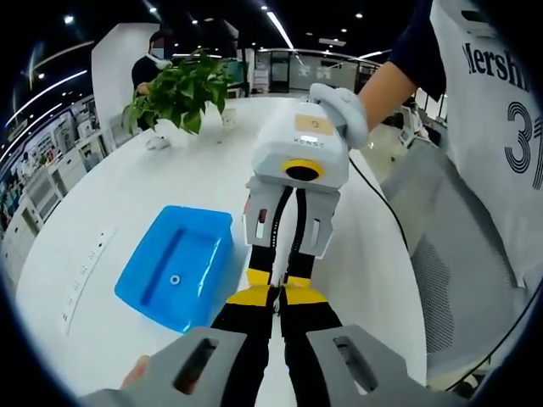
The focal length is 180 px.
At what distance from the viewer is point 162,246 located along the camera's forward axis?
0.770 ft

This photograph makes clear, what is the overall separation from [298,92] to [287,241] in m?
6.551

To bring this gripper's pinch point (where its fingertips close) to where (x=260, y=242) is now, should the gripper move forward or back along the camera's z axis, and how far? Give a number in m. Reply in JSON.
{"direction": "forward", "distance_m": 0.042}

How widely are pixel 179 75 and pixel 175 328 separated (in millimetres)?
619

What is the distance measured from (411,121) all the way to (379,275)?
2.186 m

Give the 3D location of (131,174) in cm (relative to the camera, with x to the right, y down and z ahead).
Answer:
(-46.8, -9.7, 44.0)

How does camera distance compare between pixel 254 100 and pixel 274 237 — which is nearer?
pixel 274 237

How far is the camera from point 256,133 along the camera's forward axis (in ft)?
2.100

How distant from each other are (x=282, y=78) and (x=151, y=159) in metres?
6.374

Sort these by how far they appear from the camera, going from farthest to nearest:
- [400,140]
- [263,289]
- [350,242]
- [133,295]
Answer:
[400,140], [350,242], [133,295], [263,289]

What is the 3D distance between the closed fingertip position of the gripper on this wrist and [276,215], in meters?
0.068

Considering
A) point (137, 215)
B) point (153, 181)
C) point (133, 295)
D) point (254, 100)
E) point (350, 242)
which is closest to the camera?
point (133, 295)

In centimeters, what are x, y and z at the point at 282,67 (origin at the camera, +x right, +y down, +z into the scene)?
(30.4, -478.0, 491.2)

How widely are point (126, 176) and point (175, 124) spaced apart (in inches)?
9.47

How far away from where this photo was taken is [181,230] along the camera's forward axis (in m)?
0.274

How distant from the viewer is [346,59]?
4.152 m

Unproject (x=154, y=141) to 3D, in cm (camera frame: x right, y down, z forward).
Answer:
(-46.7, -24.5, 55.3)

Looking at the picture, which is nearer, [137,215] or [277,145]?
[277,145]

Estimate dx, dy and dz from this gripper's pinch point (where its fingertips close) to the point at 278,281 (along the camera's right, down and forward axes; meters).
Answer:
(0.002, 0.042, 0.101)

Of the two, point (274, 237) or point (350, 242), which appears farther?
point (350, 242)

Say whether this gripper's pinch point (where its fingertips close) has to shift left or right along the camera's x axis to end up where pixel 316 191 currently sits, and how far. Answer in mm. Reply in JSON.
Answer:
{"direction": "right", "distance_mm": 36}

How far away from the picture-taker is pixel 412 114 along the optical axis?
1.439 m

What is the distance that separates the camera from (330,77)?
4.762m

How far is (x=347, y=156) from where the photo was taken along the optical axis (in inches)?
4.46

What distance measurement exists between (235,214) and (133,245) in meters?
0.207

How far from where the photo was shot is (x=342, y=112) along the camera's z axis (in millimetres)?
111

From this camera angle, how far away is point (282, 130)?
106 millimetres
